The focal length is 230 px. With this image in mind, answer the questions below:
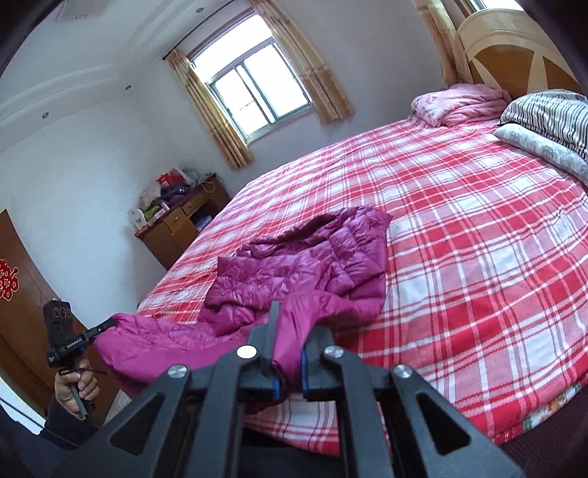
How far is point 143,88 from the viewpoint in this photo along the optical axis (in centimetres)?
211.6

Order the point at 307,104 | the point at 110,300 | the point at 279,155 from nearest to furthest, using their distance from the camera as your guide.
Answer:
the point at 110,300 < the point at 307,104 < the point at 279,155

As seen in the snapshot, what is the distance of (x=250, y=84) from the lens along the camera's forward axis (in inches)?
79.89

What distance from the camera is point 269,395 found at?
0.071m

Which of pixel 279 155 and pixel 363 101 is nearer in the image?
pixel 363 101

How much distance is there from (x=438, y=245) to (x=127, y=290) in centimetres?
259.7

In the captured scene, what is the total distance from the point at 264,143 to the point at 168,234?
1.469m

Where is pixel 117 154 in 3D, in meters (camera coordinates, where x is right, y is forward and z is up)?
(-2.111, 2.005, 1.184)

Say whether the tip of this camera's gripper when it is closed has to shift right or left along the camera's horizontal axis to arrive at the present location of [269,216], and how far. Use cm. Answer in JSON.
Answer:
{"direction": "left", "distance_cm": 6.7}

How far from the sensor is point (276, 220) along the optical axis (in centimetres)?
76.7

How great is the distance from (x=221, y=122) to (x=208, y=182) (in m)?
0.773

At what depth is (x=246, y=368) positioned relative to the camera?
2.95 inches

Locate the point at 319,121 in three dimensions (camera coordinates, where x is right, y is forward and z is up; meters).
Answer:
(0.334, 2.079, 1.364)

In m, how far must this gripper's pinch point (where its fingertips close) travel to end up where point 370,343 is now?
0.191

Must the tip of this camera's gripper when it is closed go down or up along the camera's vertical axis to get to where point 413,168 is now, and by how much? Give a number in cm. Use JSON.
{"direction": "up", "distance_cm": 28.0}

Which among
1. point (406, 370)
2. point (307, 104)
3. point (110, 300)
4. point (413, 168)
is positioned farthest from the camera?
point (307, 104)

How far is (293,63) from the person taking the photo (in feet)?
5.429

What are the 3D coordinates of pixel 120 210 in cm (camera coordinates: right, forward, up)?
(-190.5, 202.0, 46.2)

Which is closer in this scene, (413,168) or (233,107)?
(413,168)

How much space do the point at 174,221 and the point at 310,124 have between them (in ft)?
5.724

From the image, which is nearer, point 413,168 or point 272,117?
point 413,168

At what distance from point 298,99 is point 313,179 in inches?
68.54

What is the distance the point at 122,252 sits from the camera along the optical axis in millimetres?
1988

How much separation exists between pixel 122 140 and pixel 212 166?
135.4 centimetres

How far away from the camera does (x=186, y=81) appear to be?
1.923 meters

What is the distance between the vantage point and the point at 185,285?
70.9 centimetres

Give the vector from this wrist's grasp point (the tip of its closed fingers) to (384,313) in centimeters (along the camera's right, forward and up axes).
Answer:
(13.4, 15.3, -5.1)
